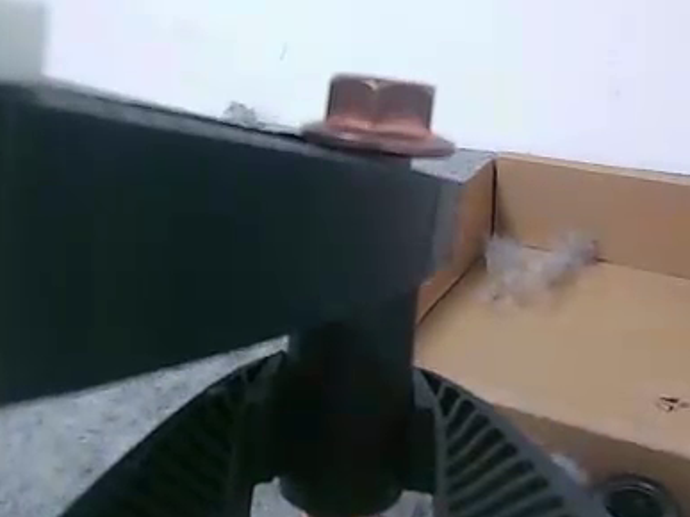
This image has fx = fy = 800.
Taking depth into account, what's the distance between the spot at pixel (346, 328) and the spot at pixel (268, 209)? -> ~34 millimetres
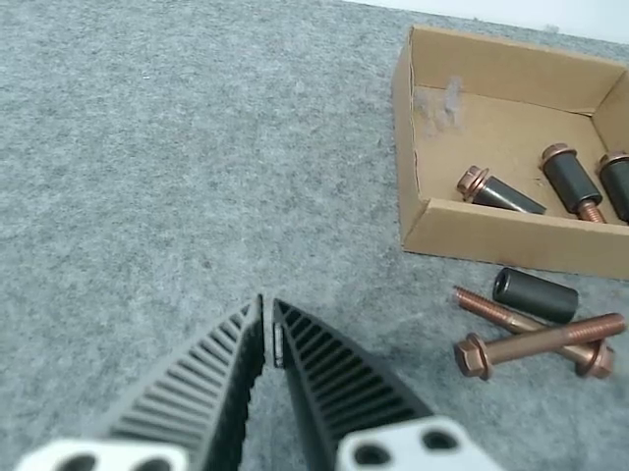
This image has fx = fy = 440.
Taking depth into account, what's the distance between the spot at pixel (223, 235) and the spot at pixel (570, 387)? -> ~173 millimetres
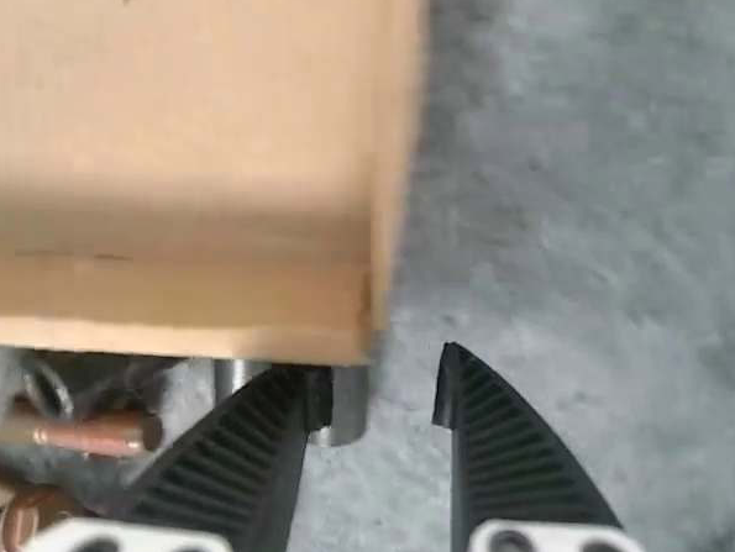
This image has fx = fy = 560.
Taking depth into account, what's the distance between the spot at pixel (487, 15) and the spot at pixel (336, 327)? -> ~81 millimetres
